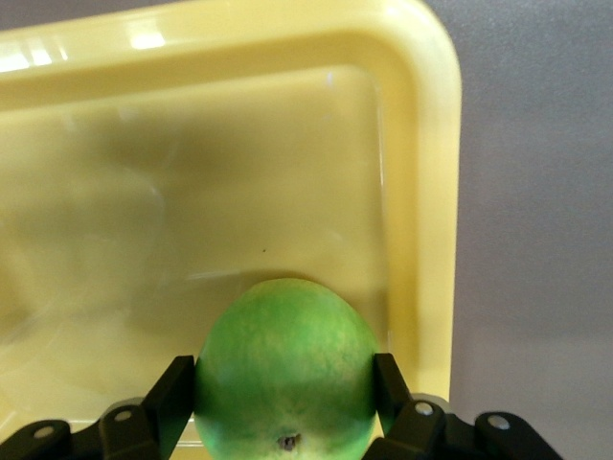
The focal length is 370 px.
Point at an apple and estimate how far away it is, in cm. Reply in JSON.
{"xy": [286, 364], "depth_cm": 13.1}
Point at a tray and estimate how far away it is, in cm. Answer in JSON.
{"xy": [422, 192], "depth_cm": 12.9}
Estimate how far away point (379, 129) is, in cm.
14.4
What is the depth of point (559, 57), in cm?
13.5
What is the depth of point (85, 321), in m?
0.20
